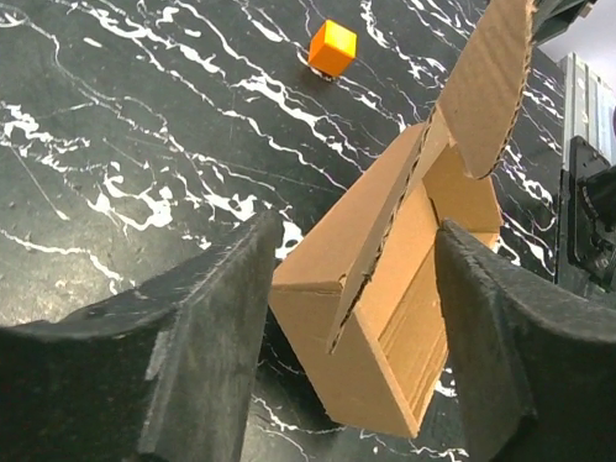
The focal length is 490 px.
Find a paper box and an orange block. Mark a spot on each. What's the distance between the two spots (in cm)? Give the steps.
Paper box: at (393, 320), depth ≈ 30.4 cm
Orange block: at (332, 48), depth ≈ 38.1 cm
Difference in the image plane ≈ 19.4 cm
Depth difference = 38.1 - 30.4 = 7.7 cm
Distance = sqrt(difference in the image plane^2 + depth difference^2) = sqrt(19.4^2 + 7.7^2) = 20.9 cm
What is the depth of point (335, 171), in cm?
35.9
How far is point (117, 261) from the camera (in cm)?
24.7
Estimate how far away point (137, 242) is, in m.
0.256
